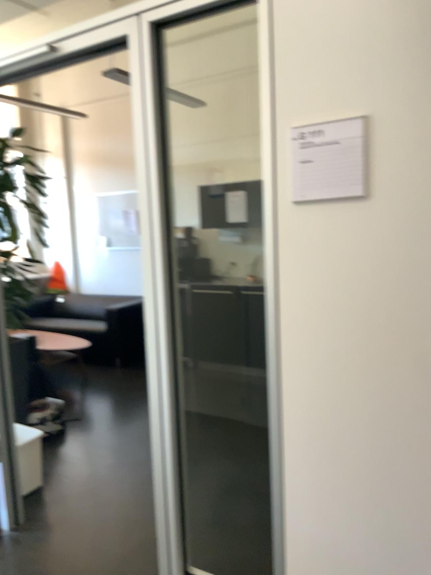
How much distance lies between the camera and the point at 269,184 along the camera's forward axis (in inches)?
56.7

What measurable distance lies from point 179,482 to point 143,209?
1.02m

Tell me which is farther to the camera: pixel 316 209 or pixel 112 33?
pixel 112 33

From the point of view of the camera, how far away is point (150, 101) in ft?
5.38

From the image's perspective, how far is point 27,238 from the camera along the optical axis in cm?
318

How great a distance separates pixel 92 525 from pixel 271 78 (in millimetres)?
2164

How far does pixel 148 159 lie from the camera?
1693mm

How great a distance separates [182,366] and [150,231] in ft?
1.65

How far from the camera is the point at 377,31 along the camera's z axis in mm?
1249

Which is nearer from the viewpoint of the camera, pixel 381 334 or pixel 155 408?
pixel 381 334

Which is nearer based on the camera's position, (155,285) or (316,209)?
(316,209)

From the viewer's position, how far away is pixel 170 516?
1818mm

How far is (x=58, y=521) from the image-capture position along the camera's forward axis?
2.43m

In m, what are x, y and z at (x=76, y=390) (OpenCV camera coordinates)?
(-1.25, 0.94, 4.34)

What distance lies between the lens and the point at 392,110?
4.12 feet

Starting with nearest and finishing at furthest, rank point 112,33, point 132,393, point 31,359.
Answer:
point 112,33
point 31,359
point 132,393

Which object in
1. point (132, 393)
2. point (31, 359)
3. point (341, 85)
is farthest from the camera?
point (132, 393)

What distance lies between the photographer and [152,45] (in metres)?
1.62

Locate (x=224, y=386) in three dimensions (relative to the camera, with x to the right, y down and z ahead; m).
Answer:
(0.07, 0.89, 4.32)

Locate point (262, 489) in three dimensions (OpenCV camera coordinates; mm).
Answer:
(251, 1107, 2639)

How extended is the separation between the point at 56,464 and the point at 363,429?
2.26 metres

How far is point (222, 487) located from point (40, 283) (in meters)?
1.78

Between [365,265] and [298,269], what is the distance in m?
0.20
